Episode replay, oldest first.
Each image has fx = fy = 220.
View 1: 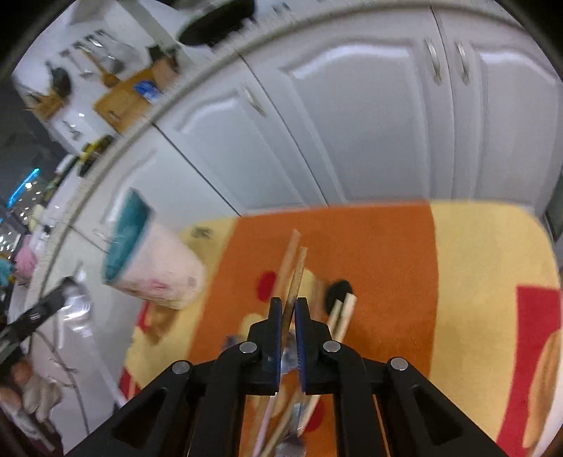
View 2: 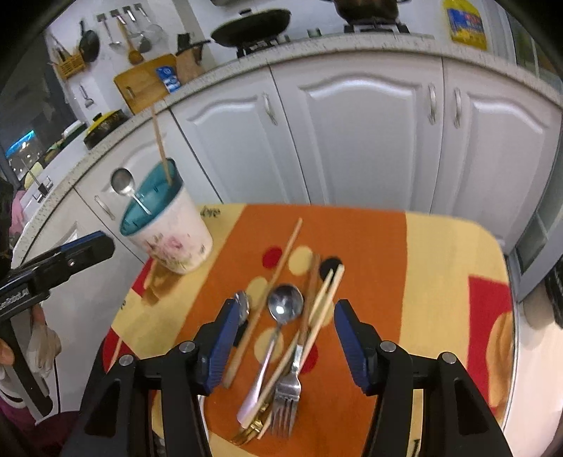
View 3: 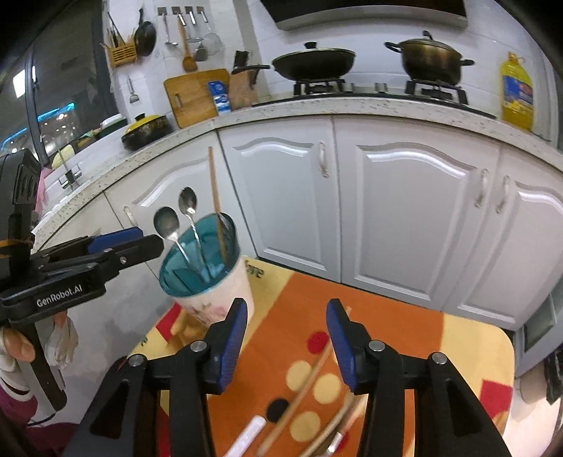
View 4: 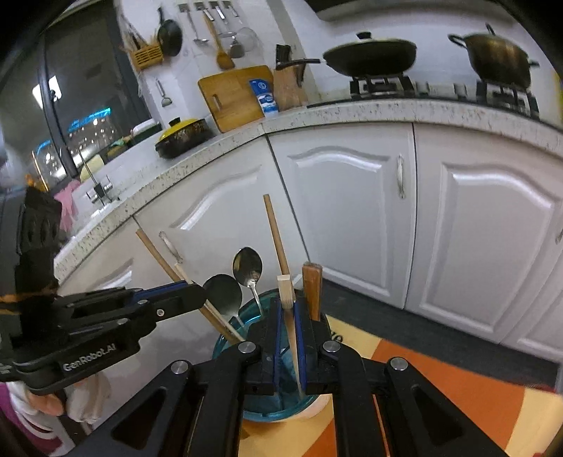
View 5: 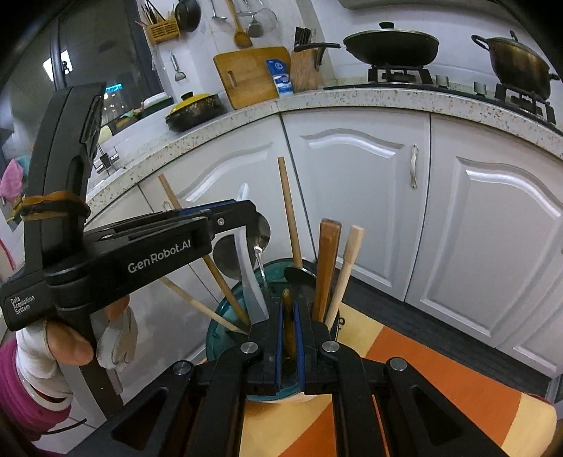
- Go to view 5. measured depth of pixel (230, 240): 0.18 m.
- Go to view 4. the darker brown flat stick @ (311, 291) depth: 0.12 m.
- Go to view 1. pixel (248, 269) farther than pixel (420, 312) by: 0.12 m.
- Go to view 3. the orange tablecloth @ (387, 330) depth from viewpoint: 0.26 m.
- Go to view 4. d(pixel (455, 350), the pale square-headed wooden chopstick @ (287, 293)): 0.82 m.
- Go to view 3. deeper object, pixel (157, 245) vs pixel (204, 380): Pixel (157, 245).
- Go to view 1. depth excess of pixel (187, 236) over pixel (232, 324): 0.15 m.
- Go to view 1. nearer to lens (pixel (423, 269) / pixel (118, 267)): Pixel (423, 269).
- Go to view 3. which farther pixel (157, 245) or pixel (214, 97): Pixel (214, 97).
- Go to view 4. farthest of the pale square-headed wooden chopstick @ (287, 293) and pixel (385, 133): Pixel (385, 133).
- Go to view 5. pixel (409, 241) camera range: 0.55 m.
